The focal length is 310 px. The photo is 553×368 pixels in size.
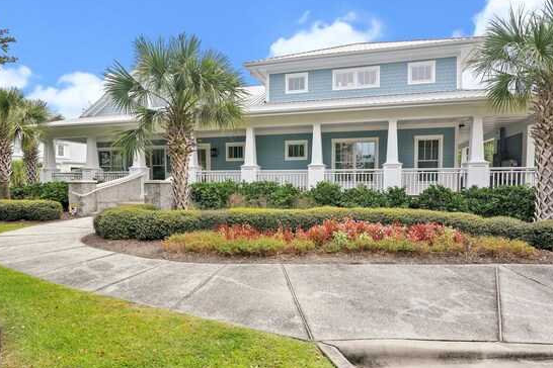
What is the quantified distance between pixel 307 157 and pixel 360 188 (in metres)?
4.41

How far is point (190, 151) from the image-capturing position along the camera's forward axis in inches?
366

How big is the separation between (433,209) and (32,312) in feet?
33.5

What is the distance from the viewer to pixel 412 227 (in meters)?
6.70

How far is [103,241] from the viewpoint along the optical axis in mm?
7415

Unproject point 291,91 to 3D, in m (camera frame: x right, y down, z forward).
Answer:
(0.71, -4.42, 15.14)

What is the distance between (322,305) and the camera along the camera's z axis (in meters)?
3.76

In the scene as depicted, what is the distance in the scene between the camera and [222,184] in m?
12.2

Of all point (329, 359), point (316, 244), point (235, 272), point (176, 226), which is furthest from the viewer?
point (176, 226)

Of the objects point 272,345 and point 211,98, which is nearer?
point 272,345

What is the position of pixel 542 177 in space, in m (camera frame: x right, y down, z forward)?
(6.46, -0.16, 7.52)

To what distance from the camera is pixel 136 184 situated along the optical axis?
45.9 ft

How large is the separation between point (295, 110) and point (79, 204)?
8.90 metres

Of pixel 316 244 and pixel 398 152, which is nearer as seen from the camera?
pixel 316 244

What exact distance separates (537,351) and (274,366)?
2.56 m

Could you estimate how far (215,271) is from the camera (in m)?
5.09

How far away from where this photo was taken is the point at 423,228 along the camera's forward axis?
255 inches

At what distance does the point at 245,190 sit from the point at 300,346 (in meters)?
9.52

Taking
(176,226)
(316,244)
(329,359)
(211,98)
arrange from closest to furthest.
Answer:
(329,359) < (316,244) < (176,226) < (211,98)

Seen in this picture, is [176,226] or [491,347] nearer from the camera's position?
[491,347]

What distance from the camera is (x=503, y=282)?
15.1 ft

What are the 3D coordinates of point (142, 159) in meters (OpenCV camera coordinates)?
(-6.13, -1.13, 14.55)

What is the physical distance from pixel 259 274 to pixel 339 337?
2084 millimetres
